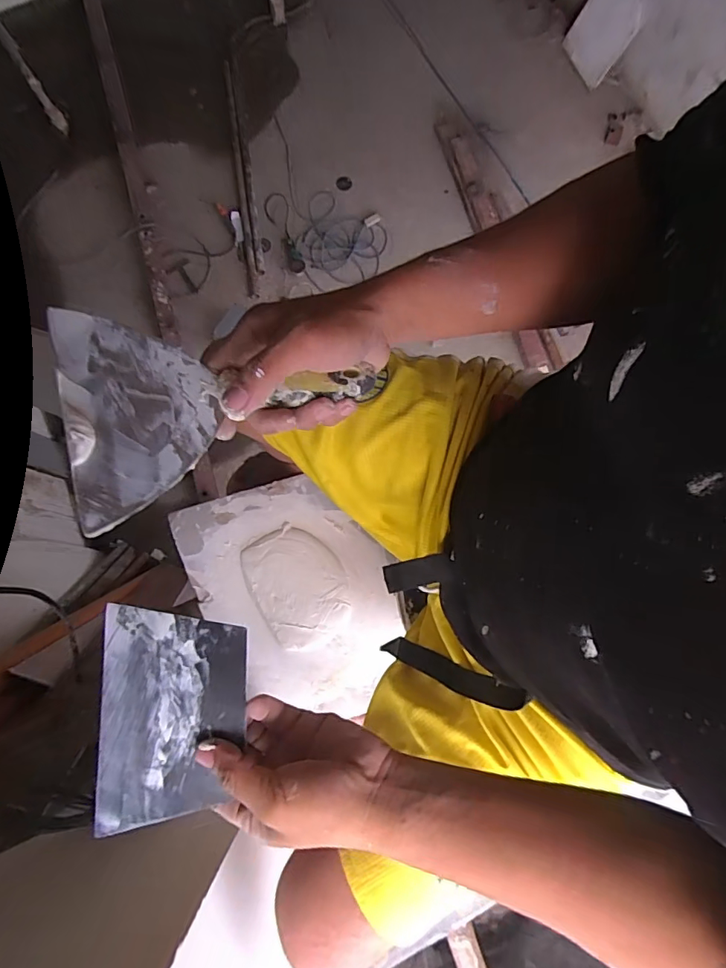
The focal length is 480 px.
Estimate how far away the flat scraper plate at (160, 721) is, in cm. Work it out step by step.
Edges: (127, 604), (115, 835)
Real size parallel to the image plane ≈ 16.2 cm
Size in pixels = √((127 − 115)² + (835 − 604)²) = 231 px
Depth = focal length × real size / size in pixels = 480 × 16.2 / 231 = 33.7 cm
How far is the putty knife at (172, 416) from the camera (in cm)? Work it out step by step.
Edges: (46, 314), (387, 381)
Real size parallel to the image plane ≈ 23.6 cm
Size in pixels = √((387 − 46)² + (381 − 314)²) = 348 px
Depth = focal length × real size / size in pixels = 480 × 23.6 / 348 = 32.6 cm
